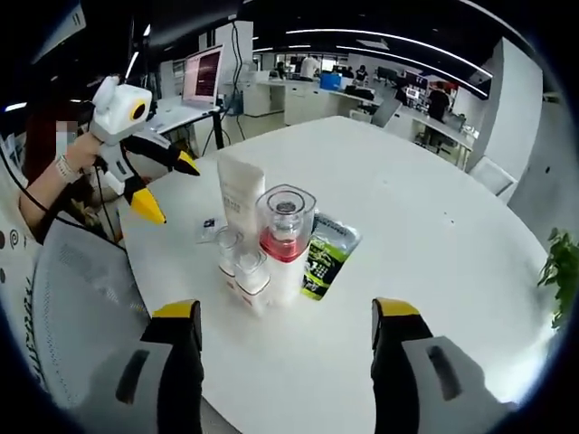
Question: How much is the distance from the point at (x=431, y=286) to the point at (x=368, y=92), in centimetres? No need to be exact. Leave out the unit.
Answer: 243

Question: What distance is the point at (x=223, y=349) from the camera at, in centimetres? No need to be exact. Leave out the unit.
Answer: 19

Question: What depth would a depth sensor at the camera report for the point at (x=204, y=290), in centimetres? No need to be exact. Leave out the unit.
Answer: 25

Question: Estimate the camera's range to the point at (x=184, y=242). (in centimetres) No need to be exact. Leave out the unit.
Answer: 31

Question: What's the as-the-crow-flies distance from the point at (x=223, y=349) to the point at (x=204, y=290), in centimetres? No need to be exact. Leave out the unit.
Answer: 9

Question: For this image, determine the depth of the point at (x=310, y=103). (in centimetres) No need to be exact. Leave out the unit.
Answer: 233

